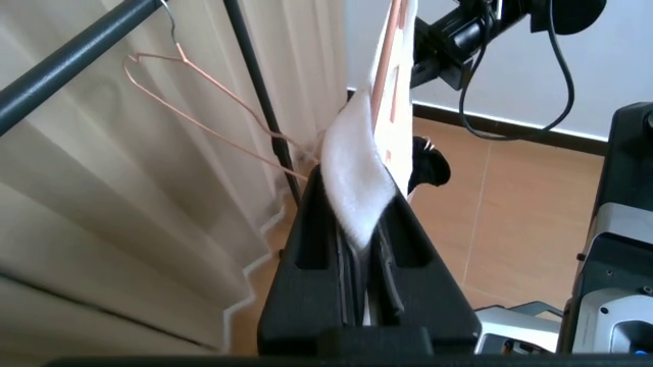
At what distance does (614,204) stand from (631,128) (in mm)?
150

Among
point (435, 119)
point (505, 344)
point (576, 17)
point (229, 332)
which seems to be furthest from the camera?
point (435, 119)

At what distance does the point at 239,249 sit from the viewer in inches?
50.24

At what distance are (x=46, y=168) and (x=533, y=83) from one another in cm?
167.4

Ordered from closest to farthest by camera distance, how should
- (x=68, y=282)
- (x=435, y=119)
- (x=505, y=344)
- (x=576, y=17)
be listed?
1. (x=576, y=17)
2. (x=68, y=282)
3. (x=505, y=344)
4. (x=435, y=119)

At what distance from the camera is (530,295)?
4.041 feet

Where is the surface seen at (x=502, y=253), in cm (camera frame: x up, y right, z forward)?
(-28.7, 72.2, 133.6)

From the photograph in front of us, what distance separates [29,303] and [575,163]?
195.0 centimetres

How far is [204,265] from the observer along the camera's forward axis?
1.036 metres

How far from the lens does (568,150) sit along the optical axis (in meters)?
1.563

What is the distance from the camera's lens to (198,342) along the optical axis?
1074 millimetres

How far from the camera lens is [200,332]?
108.7 centimetres

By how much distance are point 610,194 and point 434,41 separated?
1.087 feet

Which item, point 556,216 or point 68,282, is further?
point 556,216

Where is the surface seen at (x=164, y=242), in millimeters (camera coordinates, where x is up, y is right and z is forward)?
(-156, -419, 864)

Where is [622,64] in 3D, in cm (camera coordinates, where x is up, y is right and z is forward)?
(43.8, 110.7, 122.2)

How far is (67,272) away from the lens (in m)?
0.624

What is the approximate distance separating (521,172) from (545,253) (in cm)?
39.8

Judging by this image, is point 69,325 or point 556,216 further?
point 556,216

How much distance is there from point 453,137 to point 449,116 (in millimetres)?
122

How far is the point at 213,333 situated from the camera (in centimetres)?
117.6

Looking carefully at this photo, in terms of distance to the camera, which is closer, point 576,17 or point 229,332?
point 576,17

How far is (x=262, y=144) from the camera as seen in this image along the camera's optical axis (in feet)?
4.053
